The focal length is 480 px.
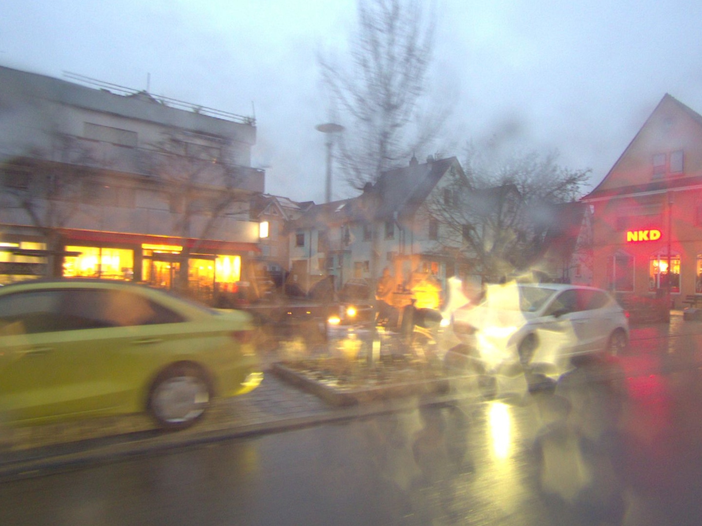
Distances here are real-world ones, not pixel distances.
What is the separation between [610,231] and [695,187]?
5.39 metres

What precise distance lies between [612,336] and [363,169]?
6.19 m

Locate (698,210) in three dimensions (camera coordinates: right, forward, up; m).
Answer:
(23.50, 32.86, 3.42)

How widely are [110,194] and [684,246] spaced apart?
109ft

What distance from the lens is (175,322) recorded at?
4.76 meters

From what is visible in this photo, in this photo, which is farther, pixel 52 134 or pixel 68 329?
pixel 52 134

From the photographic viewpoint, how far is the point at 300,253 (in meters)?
48.3

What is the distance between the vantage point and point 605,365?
8.62 metres

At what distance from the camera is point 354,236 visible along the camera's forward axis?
40719mm

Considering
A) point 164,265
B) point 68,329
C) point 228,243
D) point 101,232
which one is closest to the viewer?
point 68,329

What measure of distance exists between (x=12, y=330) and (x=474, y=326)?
6388mm

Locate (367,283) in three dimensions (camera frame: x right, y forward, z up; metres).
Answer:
(0.25, 7.30, -0.30)

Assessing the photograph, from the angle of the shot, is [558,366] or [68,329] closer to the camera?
[68,329]

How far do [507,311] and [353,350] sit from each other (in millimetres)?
2718

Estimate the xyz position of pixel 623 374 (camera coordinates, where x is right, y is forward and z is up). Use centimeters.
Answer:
(530, 938, -209)

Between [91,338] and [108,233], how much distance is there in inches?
803

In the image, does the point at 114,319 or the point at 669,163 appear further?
the point at 669,163

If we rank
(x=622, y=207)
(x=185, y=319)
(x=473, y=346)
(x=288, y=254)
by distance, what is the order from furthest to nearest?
1. (x=288, y=254)
2. (x=622, y=207)
3. (x=473, y=346)
4. (x=185, y=319)

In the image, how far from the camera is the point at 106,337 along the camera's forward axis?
14.3 feet

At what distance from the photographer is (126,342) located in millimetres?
4427

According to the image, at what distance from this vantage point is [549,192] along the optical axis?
16938 mm

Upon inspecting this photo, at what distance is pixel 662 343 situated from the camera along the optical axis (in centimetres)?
1133

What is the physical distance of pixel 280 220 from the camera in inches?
1991
